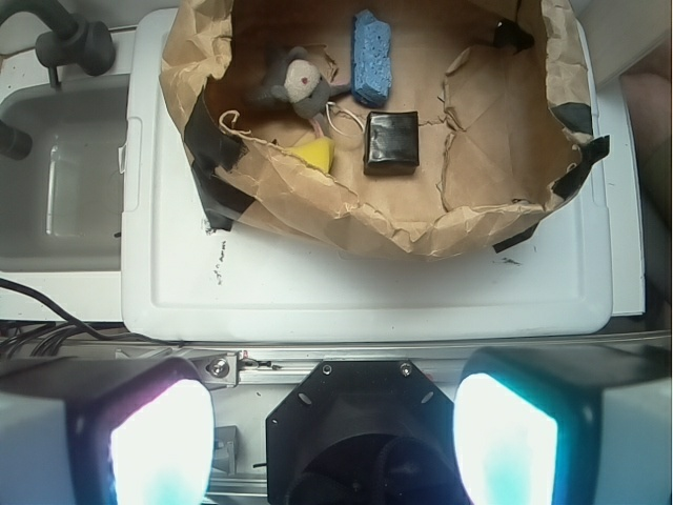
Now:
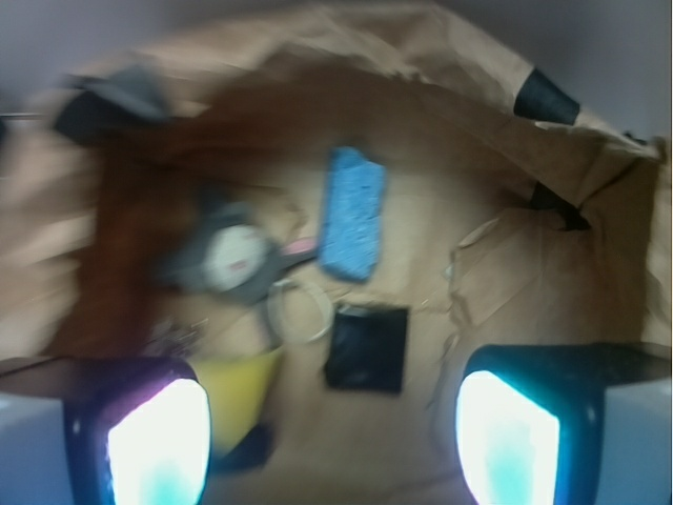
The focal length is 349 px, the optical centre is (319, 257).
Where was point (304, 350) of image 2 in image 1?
[348, 155]
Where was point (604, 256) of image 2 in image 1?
[538, 53]
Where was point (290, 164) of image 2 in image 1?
[324, 33]
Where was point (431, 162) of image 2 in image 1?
[422, 23]
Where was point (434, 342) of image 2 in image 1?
[437, 142]
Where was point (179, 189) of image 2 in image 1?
[247, 57]
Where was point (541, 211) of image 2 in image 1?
[500, 48]
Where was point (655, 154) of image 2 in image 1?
out of view
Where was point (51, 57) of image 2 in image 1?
out of view
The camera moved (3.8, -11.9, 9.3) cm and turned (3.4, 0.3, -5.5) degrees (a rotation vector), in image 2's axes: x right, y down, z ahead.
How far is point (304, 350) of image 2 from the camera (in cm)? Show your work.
In image 1: (348, 155)
Lens distortion: small
Without the rotation = (348, 155) rotated by (-3.4, -0.3, 5.5) degrees = (354, 180)
Parallax in y = 180 - 350 = -170 px
Pixels from centre = 180 - 257 = -77 px
Depth = (focal length * move down - pixels from centre * move ahead) / parallax = (349 * (-11.9) - (-77) * 9.3) / (-170) = (-4153.1 - (-716.1)) / (-170) = -3437 / (-170) = 20.2 cm
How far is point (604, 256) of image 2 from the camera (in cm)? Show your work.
In image 1: (538, 53)
Lens distortion: too large to triangulate
Depth by eye ~ 15.5 cm
